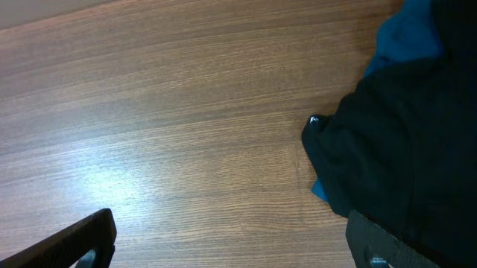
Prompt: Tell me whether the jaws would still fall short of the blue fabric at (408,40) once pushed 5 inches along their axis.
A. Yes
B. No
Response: A

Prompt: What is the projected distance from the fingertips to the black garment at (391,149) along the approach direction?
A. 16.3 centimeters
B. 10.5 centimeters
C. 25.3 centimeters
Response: A

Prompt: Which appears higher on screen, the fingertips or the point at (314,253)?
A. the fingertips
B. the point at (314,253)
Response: A

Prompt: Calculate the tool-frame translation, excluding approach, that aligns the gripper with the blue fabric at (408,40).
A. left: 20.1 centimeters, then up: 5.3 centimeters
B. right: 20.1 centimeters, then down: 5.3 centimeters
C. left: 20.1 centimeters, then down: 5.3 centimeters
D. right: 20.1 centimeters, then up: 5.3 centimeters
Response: D

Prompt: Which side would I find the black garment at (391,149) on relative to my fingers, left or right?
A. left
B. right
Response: B

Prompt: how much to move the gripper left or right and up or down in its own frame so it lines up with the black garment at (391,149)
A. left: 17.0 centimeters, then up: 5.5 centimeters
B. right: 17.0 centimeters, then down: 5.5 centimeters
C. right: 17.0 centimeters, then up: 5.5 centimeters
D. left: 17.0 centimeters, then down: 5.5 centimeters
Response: B

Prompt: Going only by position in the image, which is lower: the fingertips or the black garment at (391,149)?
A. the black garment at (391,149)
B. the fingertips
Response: B

